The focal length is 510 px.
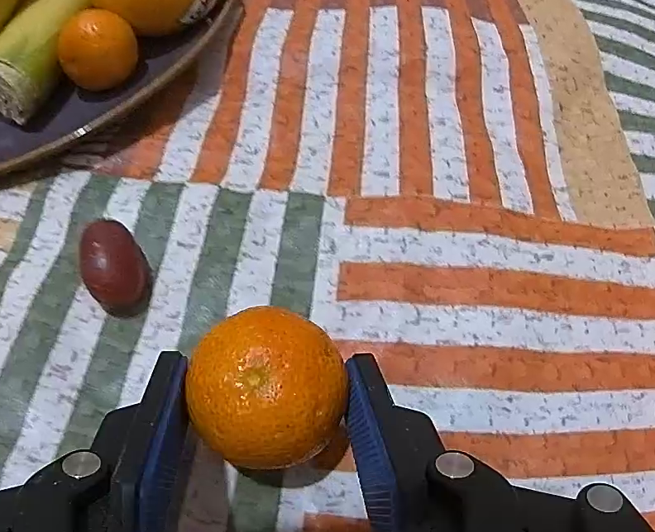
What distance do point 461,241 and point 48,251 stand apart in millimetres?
134

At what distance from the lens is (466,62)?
0.199m

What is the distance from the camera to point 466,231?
16.0 cm

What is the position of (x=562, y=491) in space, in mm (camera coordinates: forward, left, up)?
(119, -65, -61)

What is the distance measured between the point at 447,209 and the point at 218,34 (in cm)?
12.7

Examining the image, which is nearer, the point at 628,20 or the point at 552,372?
the point at 552,372

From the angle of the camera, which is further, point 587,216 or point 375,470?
point 587,216

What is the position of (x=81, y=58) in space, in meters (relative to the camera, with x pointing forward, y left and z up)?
(0.169, 0.093, 0.080)

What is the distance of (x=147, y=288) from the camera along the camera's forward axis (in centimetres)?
14.9

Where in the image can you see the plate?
[5,148]

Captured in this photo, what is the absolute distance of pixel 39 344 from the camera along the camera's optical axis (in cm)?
13.2

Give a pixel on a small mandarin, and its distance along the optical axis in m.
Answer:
[265,383], 0.104 m

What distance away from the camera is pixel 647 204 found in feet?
0.548

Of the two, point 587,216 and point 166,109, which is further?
point 166,109

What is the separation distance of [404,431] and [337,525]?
4.9 centimetres

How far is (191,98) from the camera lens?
191 millimetres

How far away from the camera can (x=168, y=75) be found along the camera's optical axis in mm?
169

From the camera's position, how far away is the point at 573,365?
136 mm

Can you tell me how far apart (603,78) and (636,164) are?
5.0cm
